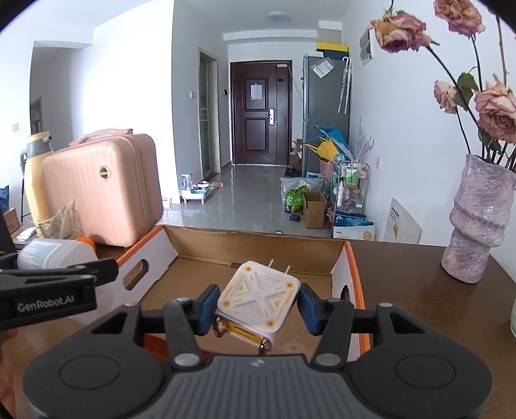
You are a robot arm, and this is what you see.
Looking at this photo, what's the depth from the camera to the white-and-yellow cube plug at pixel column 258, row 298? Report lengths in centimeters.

12.3

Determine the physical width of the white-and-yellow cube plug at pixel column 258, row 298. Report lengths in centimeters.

3.6

